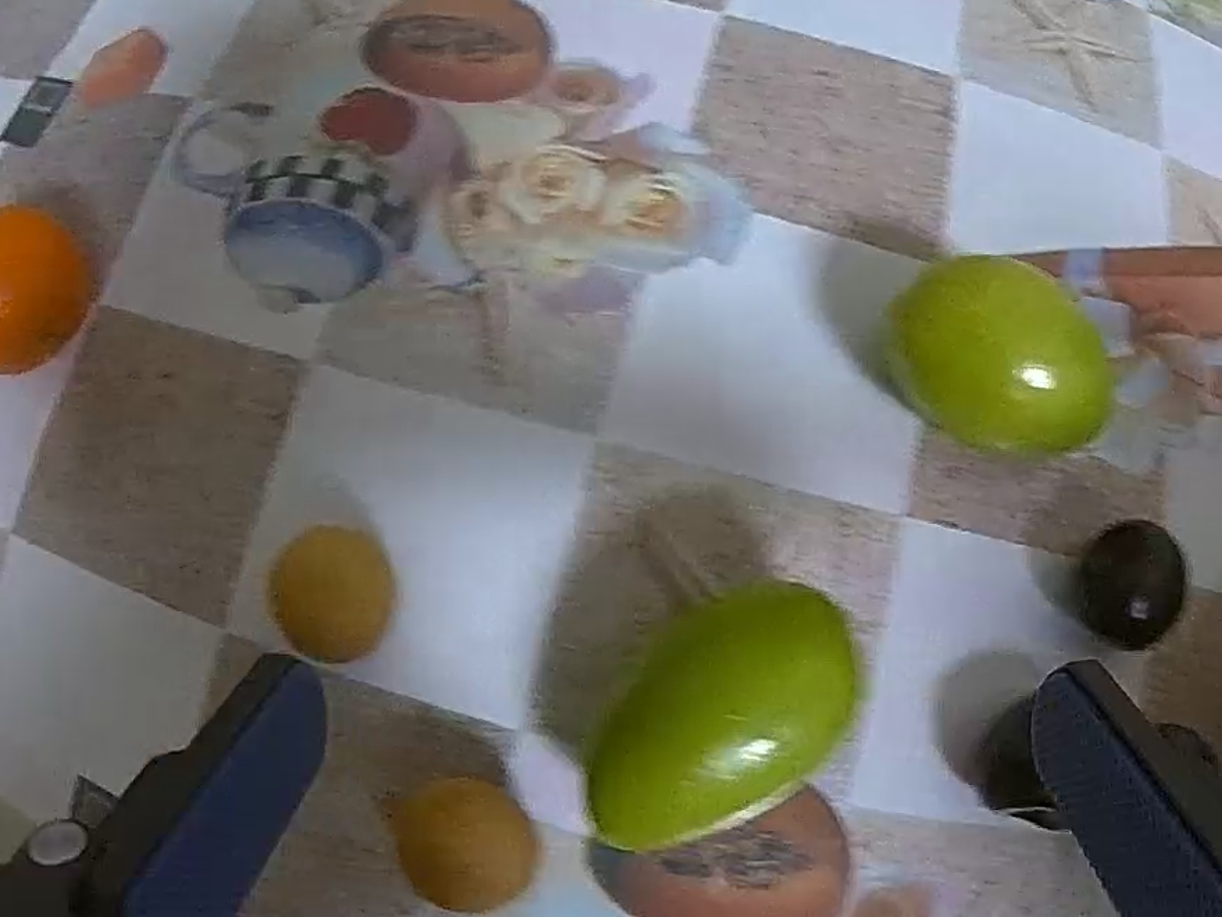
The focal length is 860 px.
To place the green fruit seen at (x=724, y=734) at the loose orange seen at (x=15, y=292), the robot would have to move it horizontally to the left in the image.
In image terms, the vertical direction the loose orange seen at (x=15, y=292) must move to reach the green fruit seen at (x=724, y=734) is down.
